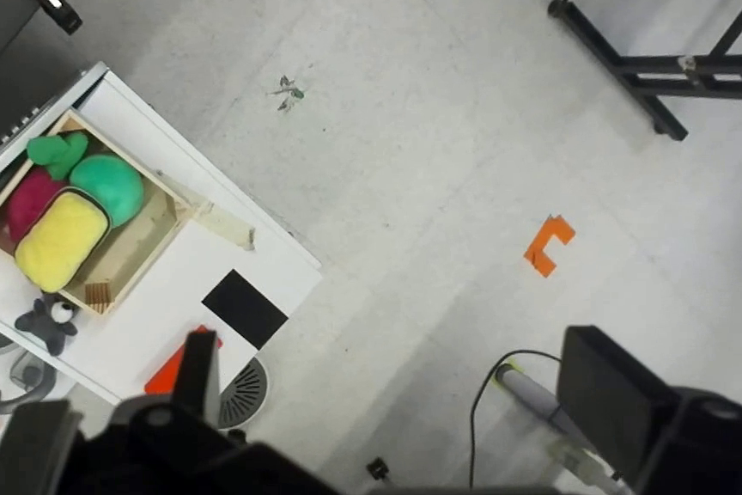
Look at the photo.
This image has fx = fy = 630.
[request] Tell me: right or left, which way does the grey soft toy near <45, 320> have to move to be centred across the width of the photo?
[reply] right
[request] Relative to the photo, should the rounded green soft toy near <102, 174> be pushed down or up so it arrives at the grey soft toy near <45, 320>?
[reply] down
[request] Check this for me: is the rounded green soft toy near <102, 174> narrower than 20 millimeters? (Y/N)
[reply] N
